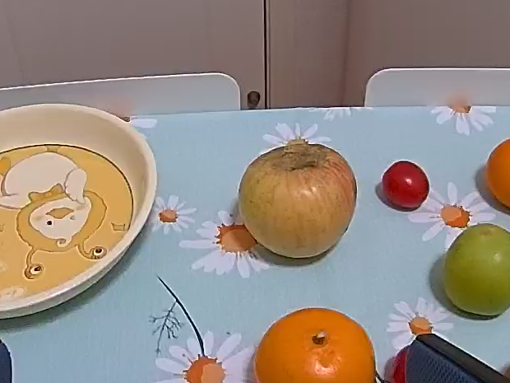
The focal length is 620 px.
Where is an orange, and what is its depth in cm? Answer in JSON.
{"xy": [314, 366], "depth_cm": 28.9}
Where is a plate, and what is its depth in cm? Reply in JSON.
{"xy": [3, 221], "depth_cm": 42.8}
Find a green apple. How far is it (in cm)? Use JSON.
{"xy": [484, 273], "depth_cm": 33.0}
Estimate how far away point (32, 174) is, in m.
0.461
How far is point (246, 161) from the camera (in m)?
0.468
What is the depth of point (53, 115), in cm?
47.7
